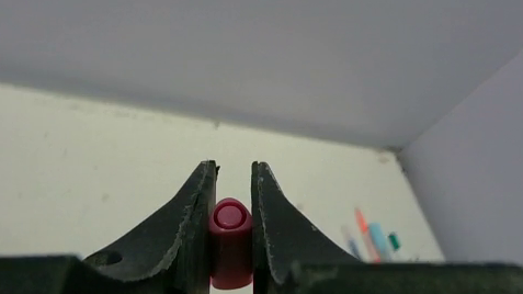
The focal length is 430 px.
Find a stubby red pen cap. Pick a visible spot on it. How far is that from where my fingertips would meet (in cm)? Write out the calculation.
Where the fingertips would meet: pixel (240, 169), depth ≈ 14.8 cm
Stubby red pen cap: pixel (229, 240), depth ≈ 11.4 cm
Forward = object depth - fingertip depth = 11.4 - 14.8 = -3.4 cm
Right of the fingertips ≈ -0.1 cm
Down from the fingertips ≈ 1.3 cm
Straight-line distance = √(forward² + right² + down²) = √((-3.4)² + (-0.1)² + 1.3²) = 3.6 cm
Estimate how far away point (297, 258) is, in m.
0.07
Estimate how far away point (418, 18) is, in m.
0.69
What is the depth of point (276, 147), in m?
0.78
